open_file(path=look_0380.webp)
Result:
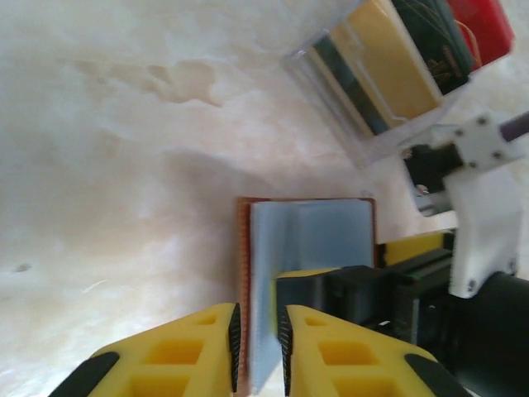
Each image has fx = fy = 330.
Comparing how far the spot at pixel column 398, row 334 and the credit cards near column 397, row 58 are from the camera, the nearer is the spot at pixel column 398, row 334.
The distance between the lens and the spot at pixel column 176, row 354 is 7.2cm.
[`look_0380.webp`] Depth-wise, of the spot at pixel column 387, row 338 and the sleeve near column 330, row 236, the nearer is the spot at pixel column 387, row 338.
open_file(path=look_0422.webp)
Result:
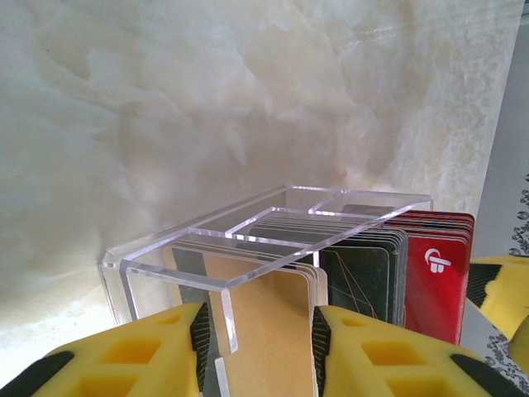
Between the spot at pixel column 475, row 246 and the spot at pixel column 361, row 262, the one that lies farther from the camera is the spot at pixel column 475, row 246.
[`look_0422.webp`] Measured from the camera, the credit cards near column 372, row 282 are 11.2cm away.
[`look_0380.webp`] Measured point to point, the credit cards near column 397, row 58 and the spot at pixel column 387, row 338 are 19.6cm apart.
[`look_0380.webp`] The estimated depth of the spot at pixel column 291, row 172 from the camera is 22.8cm.
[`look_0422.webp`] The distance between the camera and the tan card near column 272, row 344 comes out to 10.6cm.
